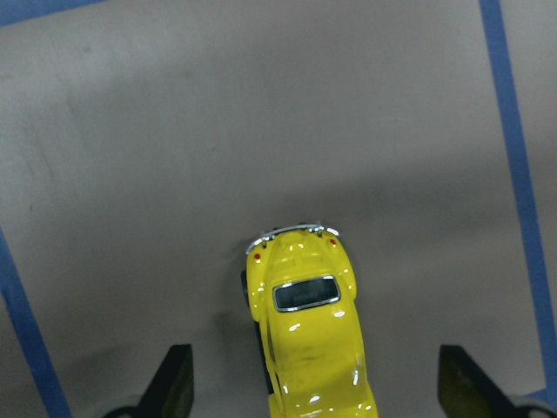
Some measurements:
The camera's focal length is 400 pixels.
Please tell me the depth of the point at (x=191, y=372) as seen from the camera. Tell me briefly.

Around 14.7 cm.

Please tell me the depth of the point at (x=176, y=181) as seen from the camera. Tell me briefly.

Around 17.3 cm.

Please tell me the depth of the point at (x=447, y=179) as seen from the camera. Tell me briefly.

Around 18.5 cm.

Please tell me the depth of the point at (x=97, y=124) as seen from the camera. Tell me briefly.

Around 16.7 cm.

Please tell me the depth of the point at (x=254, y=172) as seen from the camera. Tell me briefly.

Around 17.6 cm.

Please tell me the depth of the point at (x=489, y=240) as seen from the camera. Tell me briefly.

Around 19.1 cm.

